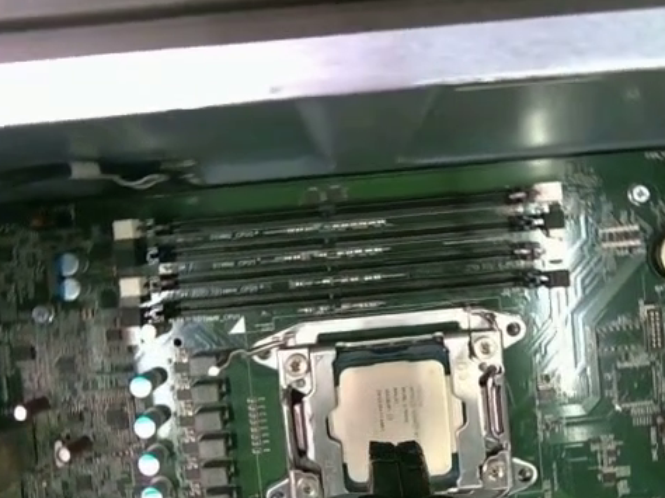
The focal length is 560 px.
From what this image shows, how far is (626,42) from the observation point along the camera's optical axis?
0.191 ft

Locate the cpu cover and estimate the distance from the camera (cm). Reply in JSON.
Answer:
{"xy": [493, 396], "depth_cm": 20.0}

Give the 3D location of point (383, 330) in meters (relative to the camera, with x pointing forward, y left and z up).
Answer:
(0.205, -0.019, -0.030)

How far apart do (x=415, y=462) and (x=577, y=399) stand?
9.4 centimetres

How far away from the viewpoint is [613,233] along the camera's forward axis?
20.4 cm

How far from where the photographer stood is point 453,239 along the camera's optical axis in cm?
20.4

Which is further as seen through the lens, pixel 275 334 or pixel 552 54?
pixel 275 334

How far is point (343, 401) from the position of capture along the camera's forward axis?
0.202m

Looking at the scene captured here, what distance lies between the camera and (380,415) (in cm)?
20.0

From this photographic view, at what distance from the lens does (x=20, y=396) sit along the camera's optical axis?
21.5cm

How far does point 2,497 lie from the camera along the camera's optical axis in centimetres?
20.3

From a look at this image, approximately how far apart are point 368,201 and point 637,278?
0.349ft

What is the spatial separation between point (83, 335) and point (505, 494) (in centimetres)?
17.0

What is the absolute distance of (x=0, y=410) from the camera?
21.4 cm

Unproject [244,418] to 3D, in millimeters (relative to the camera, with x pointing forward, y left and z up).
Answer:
(211, 33, -64)

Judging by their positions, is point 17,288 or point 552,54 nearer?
point 552,54

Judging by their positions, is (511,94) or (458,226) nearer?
(511,94)

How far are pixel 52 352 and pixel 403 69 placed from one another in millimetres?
200
